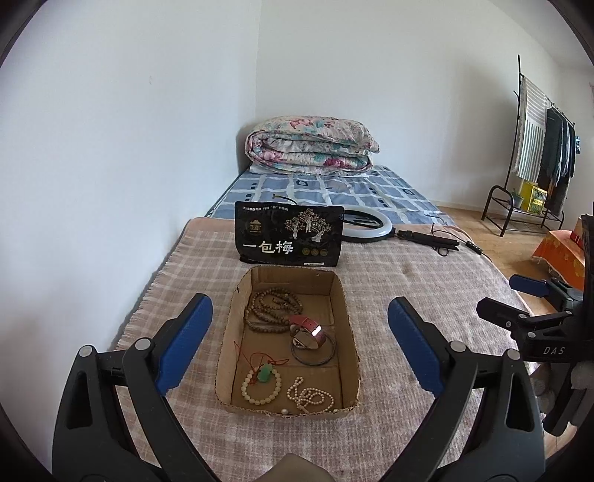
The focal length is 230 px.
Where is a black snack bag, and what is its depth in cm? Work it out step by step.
Position in the image: (275, 233)
Edge pixels: (234, 230), (341, 237)
Span in pixels = √((341 - 234)² + (237 - 230)²) = 107 px
Physical span ≈ 23.6 cm
Depth = focal length · physical span / span in pixels = 230 · 23.6 / 107 = 50.7 cm
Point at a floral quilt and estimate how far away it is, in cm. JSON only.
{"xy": [308, 144], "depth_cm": 119.1}
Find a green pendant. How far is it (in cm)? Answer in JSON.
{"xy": [264, 372], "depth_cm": 28.1}
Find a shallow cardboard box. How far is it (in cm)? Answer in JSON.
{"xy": [318, 288], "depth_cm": 43.3}
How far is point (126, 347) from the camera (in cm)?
27.9
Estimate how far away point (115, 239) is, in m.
0.330
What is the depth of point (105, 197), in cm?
29.5
